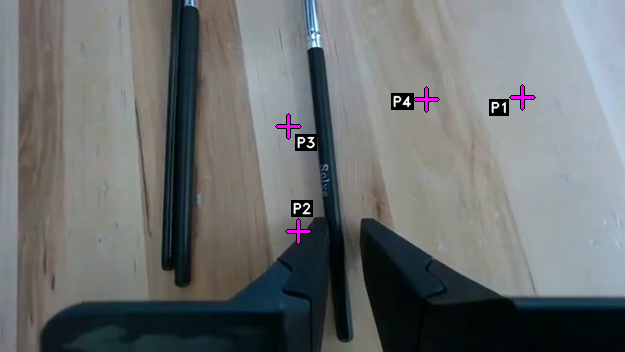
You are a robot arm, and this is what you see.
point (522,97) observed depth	11.6 centimeters
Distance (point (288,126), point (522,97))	8.6 centimeters
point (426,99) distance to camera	11.4 centimeters
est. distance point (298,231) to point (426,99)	6.5 centimeters
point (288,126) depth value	10.8 centimeters
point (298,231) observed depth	10.3 centimeters
